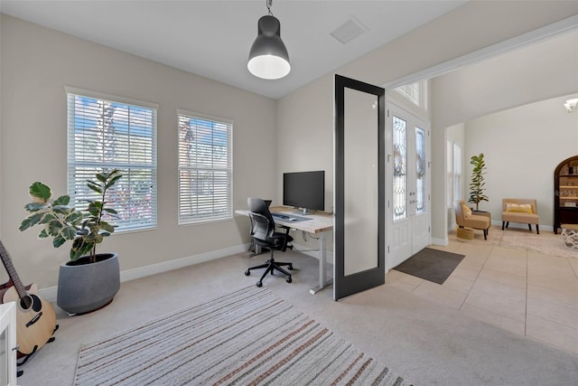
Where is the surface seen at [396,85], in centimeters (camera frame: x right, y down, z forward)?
(128, -128, 246)

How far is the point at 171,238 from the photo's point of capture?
3.00 meters

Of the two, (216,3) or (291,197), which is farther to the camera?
(291,197)

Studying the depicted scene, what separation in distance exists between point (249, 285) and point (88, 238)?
5.73 ft

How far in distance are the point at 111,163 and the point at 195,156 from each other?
3.35ft

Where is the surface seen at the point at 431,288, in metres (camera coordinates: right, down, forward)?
(1.73, 1.16, 2.50)

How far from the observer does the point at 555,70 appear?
122 inches

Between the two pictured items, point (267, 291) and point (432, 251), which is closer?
point (267, 291)

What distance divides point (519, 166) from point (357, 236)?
21.3ft

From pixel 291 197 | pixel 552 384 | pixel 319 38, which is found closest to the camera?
pixel 552 384

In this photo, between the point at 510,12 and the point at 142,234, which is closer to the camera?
the point at 510,12

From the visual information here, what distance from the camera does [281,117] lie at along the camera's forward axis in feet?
13.4

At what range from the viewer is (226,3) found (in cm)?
191

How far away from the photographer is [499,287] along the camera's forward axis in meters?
2.52

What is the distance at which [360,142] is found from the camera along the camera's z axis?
241 cm

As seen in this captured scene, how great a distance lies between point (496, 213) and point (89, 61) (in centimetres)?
944

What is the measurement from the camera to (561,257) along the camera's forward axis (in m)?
3.46

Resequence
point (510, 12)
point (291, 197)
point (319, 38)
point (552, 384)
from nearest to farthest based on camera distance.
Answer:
point (552, 384) < point (510, 12) < point (319, 38) < point (291, 197)

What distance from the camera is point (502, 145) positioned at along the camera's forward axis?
5891 mm

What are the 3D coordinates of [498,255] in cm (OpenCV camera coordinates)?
(368, 109, 361)

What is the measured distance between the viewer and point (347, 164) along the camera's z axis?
7.57ft

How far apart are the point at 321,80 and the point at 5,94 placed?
3651mm

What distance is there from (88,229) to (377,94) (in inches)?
140
